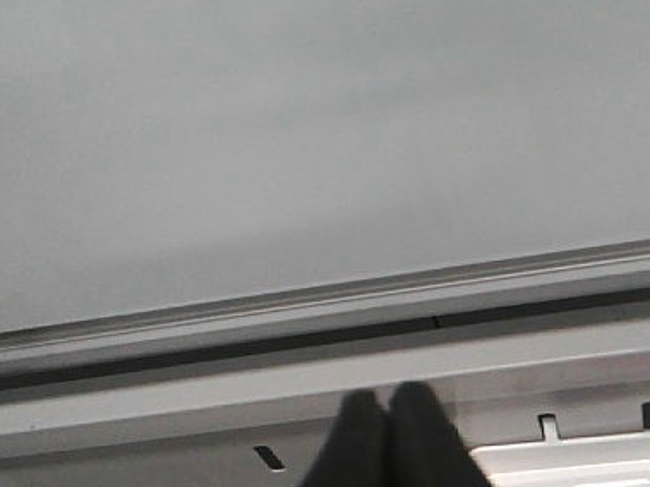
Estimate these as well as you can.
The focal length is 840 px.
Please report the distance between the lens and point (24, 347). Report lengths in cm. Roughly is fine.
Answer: 29 centimetres
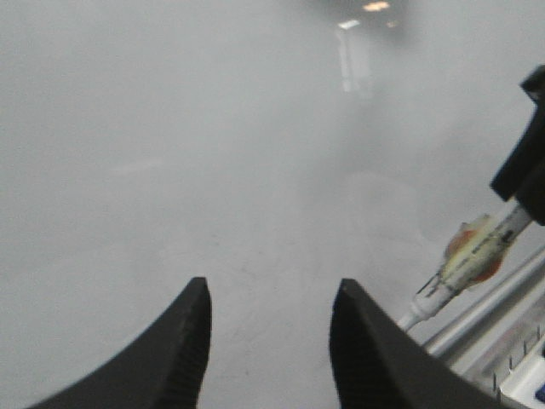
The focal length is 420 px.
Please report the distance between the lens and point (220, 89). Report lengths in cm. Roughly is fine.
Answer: 23 centimetres
